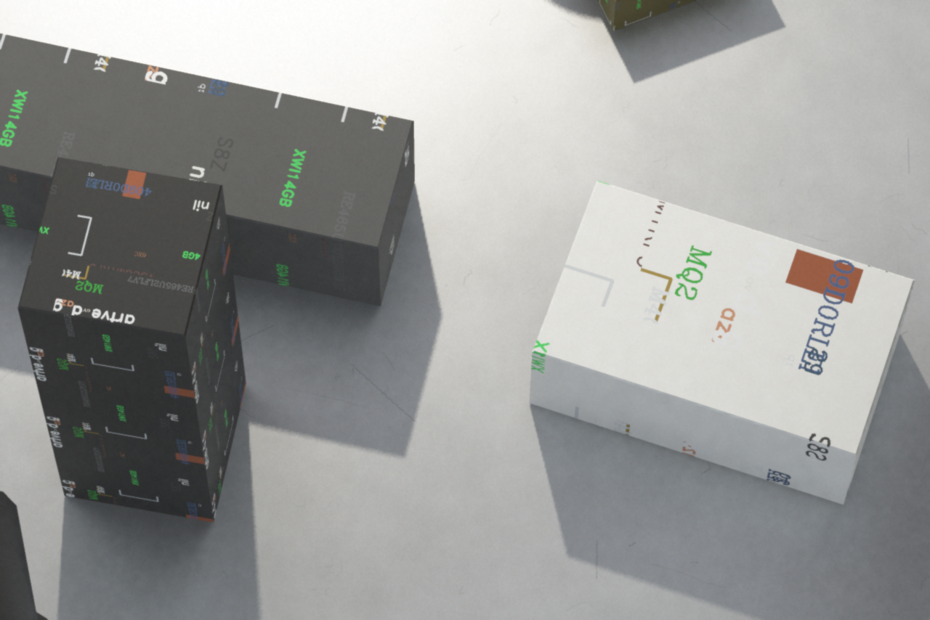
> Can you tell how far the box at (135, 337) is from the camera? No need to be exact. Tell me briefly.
Somewhere near 1.5m.
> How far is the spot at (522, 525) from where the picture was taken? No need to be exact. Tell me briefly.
Maybe 1.7m.
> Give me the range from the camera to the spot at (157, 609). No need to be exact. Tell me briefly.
The spot at (157, 609) sits about 1.7m away.
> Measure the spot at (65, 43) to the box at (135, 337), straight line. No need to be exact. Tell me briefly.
Best guess: 0.3m.
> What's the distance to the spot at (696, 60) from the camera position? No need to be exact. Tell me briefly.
1.8m from the camera.
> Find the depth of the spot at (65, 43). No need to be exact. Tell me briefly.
The spot at (65, 43) sits about 1.8m away.
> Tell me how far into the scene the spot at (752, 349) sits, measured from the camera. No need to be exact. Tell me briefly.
1.7m or so.
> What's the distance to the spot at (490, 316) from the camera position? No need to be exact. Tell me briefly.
Depth: 1.7m.
